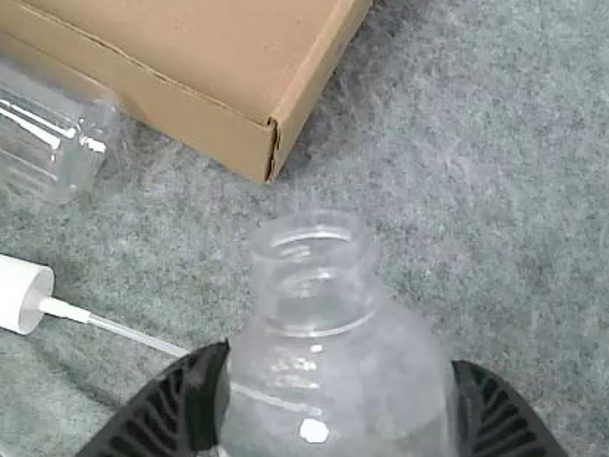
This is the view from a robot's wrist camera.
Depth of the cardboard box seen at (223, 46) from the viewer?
261 mm
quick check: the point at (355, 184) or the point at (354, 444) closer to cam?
the point at (354, 444)
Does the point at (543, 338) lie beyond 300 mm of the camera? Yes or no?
no
